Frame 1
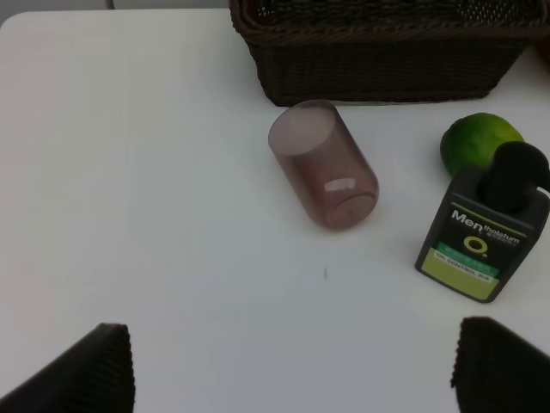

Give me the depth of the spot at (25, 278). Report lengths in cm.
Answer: 41.4
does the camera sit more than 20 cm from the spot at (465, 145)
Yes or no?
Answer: Yes
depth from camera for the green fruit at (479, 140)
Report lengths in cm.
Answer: 44.0
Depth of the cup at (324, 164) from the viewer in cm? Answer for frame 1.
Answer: 40.9
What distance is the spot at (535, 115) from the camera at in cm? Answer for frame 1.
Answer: 53.0
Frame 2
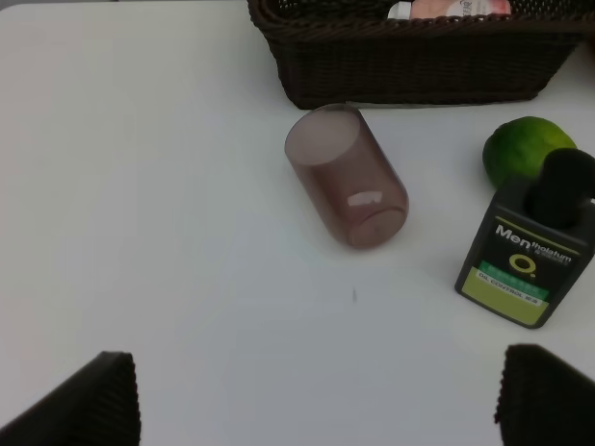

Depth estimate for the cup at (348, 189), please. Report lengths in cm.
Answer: 40.5
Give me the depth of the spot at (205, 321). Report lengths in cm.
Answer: 40.8
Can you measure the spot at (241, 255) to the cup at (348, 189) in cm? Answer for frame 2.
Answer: 9.7
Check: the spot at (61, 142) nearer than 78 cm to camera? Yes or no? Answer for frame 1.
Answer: Yes
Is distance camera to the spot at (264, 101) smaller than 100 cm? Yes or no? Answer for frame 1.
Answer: Yes
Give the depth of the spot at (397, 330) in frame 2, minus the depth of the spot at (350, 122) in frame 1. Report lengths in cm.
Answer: -11.7
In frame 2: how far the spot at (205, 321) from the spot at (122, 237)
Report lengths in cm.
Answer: 9.9
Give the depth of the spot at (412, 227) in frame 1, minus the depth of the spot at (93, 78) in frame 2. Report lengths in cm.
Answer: -10.5
